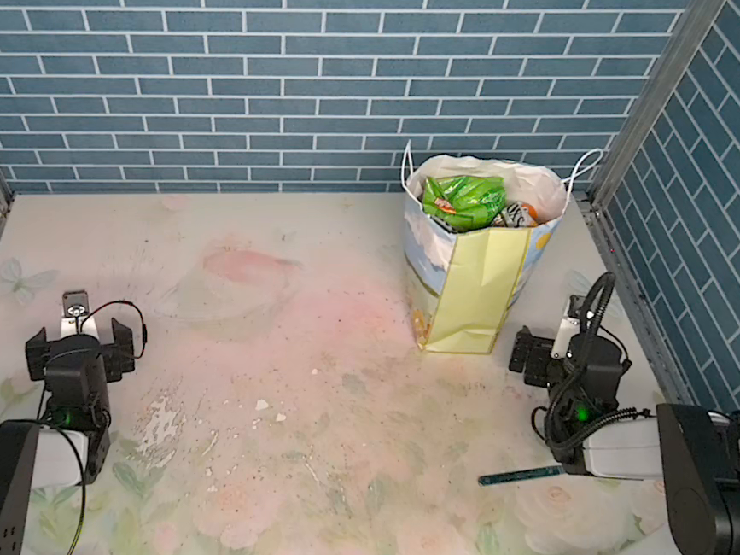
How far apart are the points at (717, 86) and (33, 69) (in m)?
1.094
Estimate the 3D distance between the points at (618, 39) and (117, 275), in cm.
93.6
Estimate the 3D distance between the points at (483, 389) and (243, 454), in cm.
38.2
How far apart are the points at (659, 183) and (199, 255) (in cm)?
82.5
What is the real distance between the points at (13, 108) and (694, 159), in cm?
116.0
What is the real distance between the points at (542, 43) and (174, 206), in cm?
71.8
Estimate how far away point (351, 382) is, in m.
0.988
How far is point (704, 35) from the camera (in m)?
0.984
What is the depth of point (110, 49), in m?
1.042
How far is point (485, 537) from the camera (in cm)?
83.7
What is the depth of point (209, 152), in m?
1.214
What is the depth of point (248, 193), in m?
1.266
